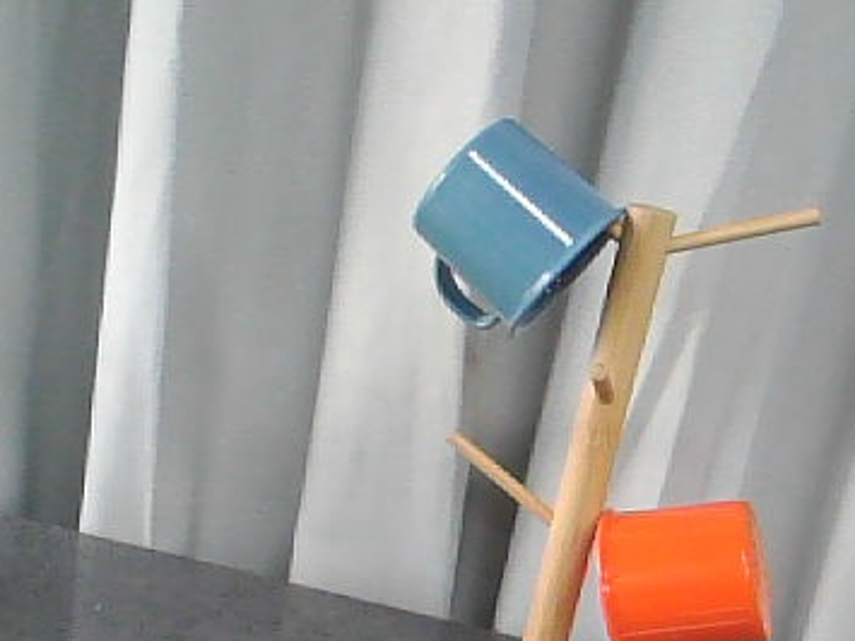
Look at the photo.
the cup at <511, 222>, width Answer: 6.9 centimeters
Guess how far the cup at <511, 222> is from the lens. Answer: 48.1 centimeters
